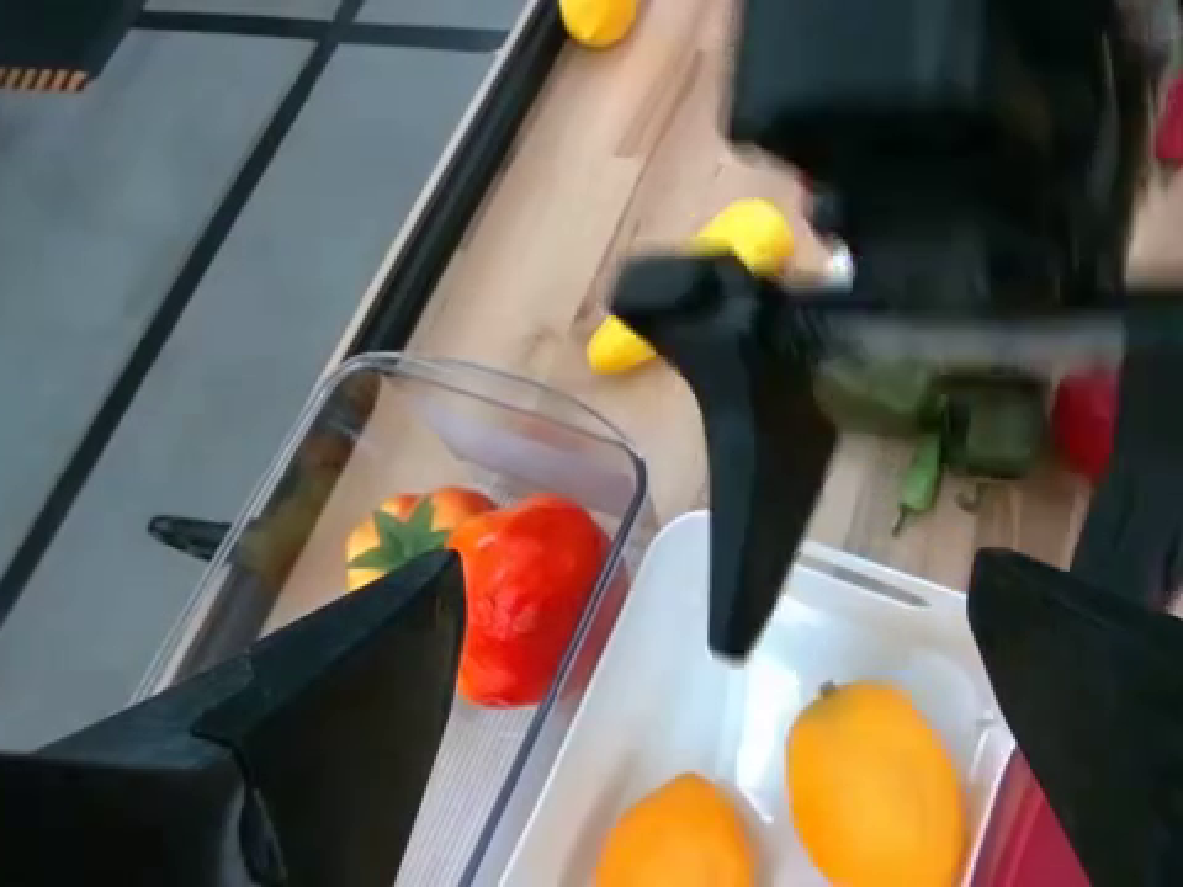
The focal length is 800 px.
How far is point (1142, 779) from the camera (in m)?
0.075
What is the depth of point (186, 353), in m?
1.677
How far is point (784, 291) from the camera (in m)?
0.202
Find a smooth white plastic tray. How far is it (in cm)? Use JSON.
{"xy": [681, 713], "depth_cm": 34.2}
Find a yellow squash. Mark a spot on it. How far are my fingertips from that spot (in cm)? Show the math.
Where the fingertips would meet: at (718, 592), depth ≈ 11.0 cm
Yellow squash: at (868, 767), depth ≈ 27.5 cm
Ahead = object depth − fingertip depth = 27.5 − 11.0 = 16.5 cm
Right of the fingertips ≈ 6.7 cm
Down from the fingertips ≈ 9.0 cm
Straight-line distance = √(ahead² + right² + down²) = √(16.5² + 6.7² + 9.0²) = 20.0 cm
